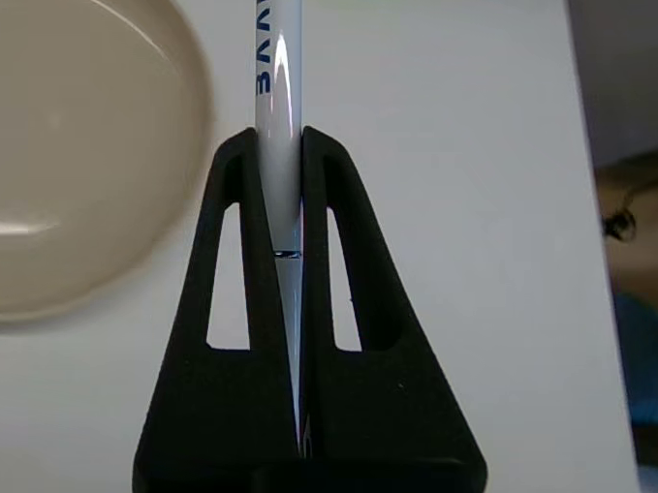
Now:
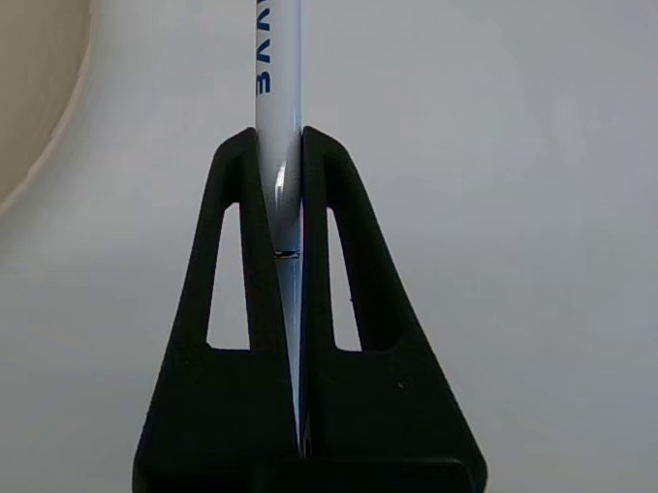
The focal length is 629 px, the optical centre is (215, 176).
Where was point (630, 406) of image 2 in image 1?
[555, 470]
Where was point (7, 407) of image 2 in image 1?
[78, 443]
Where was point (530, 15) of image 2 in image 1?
[470, 168]
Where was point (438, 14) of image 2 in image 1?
[406, 163]
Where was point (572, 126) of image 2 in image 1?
[502, 250]
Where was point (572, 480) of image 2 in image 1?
out of view
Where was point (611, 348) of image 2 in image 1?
[538, 422]
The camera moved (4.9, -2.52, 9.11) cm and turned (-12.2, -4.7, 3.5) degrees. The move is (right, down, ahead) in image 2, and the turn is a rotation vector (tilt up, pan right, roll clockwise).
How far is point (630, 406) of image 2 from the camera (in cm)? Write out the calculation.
In image 1: (555, 470)
Lens distortion: small
With the camera's turn undone = (555, 470) rotated by (12.2, 4.7, -3.5) degrees = (611, 308)
Disparity in y = 308 - 406 = -98 px
Pixels from centre = 308 - 176 = 132 px
Depth = (focal length × move down - pixels from centre × move ahead) / disparity = (629 × (-2.52) - 132 × 9.11) / (-98) = (-1585.08 - 1202.52) / (-98) = -2787.6 / (-98) = 28.4 cm
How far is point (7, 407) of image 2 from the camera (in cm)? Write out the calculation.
In image 1: (78, 443)
Lens distortion: small
With the camera's turn undone = (78, 443) rotated by (12.2, 4.7, -3.5) degrees = (150, 299)
Disparity in x = 150 - 7 = 143 px
Pixels from centre = 150 - 215 = -65 px
Depth = (focal length × move right - pixels from centre × move ahead) / disparity = (629 × 4.9 - (-65) × 9.11) / 143 = (3082.1 - (-592.15)) / 143 = 3674.25 / 143 = 25.7 cm
